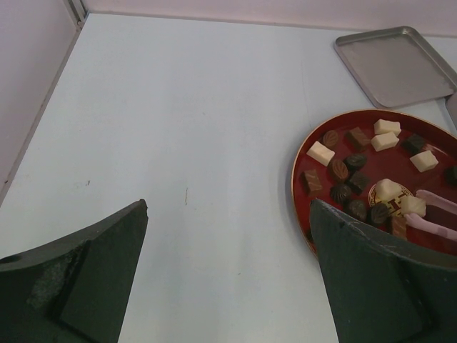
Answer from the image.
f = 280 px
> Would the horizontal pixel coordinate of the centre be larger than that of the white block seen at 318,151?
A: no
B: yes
A: no
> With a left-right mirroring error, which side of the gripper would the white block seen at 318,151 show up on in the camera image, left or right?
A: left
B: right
A: left
